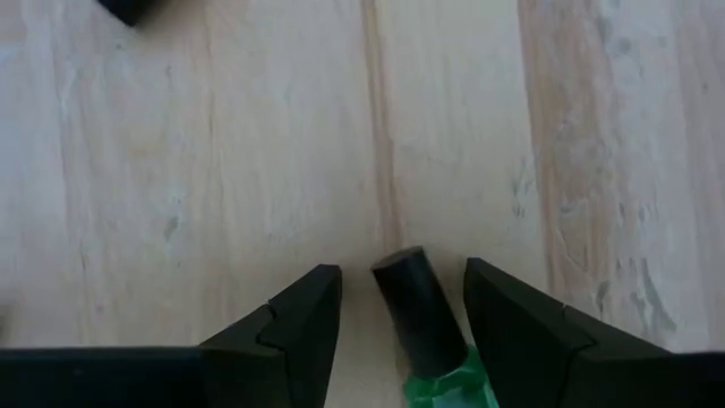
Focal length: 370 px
<question>What's your best estimate of how long the black cap at column 426, row 324 is?</question>
<answer>Maybe 33 millimeters.</answer>
<question>What's the actual width across the black cap at column 426, row 324?</question>
<answer>That'd be about 14 millimeters.</answer>
